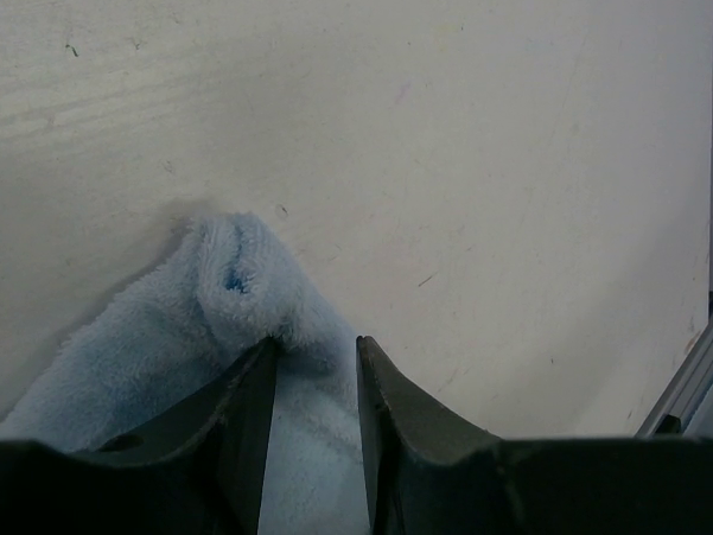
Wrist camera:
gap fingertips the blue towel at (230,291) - 3 centimeters
